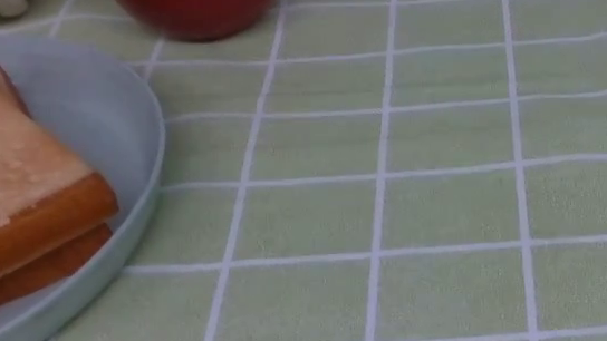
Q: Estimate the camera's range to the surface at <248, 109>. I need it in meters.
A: Maybe 0.393 m.
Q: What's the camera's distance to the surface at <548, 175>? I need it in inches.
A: That's 12.9 in.
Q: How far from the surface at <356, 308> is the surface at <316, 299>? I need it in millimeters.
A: My estimate is 14 mm.
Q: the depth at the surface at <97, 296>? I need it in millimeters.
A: Roughly 328 mm.
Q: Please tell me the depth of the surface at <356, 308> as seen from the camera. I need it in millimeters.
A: I'd say 300 mm.
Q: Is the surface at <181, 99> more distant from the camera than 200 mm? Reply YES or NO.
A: YES
